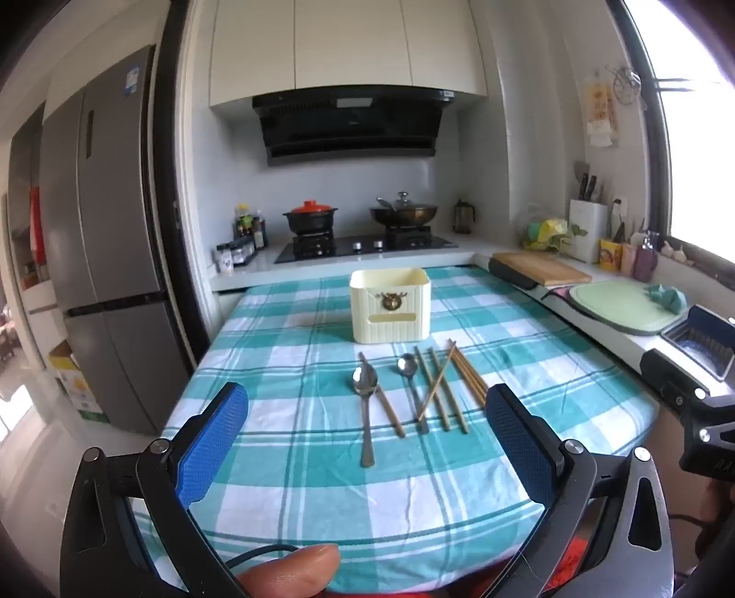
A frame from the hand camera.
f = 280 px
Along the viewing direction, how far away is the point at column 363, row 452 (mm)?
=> roughly 333 mm
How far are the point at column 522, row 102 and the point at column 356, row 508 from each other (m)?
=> roughly 1.504 m
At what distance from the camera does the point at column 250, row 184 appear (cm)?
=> roughly 135.1 cm
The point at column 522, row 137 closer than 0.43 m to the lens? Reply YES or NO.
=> NO
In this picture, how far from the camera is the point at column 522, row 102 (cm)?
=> roughly 90.0 cm
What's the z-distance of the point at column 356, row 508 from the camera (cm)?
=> roughly 25.4 cm
